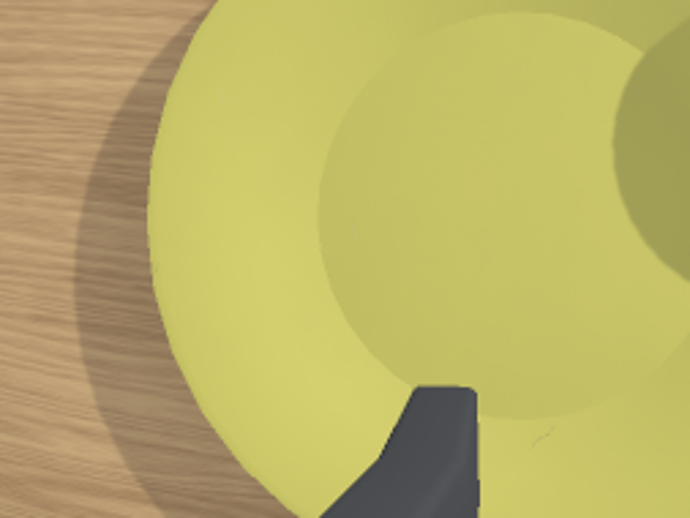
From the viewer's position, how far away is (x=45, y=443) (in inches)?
10.29

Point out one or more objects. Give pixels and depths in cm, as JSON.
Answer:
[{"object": "plate", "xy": [519, 197], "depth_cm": 23.3}]

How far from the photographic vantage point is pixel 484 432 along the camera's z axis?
234 mm

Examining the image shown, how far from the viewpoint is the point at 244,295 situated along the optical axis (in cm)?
23.5

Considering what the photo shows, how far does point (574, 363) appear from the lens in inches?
9.09

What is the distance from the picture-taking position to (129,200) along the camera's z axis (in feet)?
0.838

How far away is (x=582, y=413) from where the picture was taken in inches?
9.07
